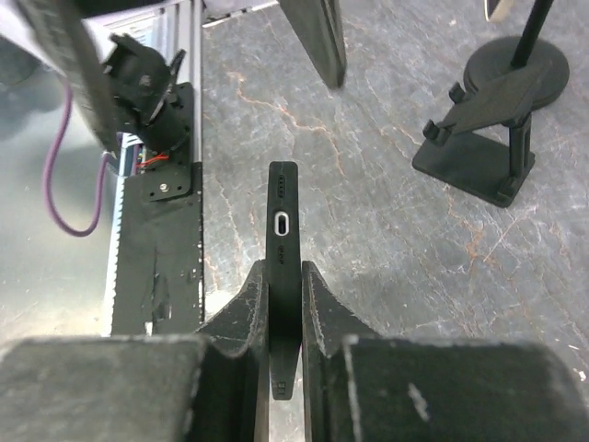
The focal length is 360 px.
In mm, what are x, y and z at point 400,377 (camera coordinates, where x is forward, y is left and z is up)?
(33, -10, -14)

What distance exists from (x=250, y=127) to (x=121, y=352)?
49.1 centimetres

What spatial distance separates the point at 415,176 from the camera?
41.8 cm

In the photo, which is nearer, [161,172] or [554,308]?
[554,308]

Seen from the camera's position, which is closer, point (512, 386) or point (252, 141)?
point (512, 386)

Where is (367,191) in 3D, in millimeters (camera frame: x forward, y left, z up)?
(424, -88, 35)

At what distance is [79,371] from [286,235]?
0.099m

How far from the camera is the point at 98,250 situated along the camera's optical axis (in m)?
0.473

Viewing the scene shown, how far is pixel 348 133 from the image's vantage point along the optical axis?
0.462 meters

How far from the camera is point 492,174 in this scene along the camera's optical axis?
1.281ft

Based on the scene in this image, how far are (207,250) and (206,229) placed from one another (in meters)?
0.027

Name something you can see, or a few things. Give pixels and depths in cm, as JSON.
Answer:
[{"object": "black phone stand", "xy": [479, 124], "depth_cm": 30.9}]

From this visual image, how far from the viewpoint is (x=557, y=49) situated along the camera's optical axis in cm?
42.6

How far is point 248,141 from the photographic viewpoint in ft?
1.617

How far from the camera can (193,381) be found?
0.032 metres

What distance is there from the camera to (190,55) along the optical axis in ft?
1.927

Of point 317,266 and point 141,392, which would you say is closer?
point 141,392

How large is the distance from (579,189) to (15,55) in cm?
89.2
